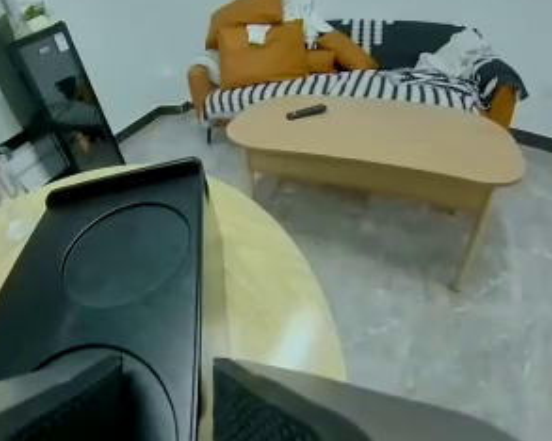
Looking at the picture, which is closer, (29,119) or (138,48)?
(29,119)

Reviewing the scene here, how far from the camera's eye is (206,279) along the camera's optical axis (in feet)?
0.413

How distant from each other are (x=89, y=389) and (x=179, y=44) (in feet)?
8.658

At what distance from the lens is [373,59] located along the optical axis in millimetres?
1670

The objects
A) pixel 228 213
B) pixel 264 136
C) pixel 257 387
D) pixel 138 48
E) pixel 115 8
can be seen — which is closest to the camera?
pixel 257 387

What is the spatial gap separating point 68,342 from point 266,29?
1830 mm

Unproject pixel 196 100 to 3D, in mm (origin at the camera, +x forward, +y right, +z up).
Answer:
(1699, -465, 772)

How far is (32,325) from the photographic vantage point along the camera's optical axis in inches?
3.82

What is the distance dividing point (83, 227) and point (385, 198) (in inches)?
56.38

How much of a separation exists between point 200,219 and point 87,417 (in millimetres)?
100

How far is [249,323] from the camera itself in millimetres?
180

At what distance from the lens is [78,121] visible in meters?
1.308

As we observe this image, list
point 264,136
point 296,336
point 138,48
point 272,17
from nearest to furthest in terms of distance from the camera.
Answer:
point 296,336 → point 264,136 → point 272,17 → point 138,48

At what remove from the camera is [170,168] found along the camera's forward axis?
17.7 cm

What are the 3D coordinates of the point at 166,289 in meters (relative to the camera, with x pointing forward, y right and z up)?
(0.117, -0.047, -0.031)

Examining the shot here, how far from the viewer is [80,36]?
1.532 m

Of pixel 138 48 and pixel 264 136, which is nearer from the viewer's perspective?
pixel 264 136

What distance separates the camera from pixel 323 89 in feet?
4.938

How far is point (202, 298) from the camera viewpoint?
0.386 feet

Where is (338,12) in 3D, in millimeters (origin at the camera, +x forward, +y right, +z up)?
(1667, 480, 1287)

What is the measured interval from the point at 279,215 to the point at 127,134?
1.723 metres

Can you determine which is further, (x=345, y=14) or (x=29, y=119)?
(x=345, y=14)

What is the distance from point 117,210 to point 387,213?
4.404 feet
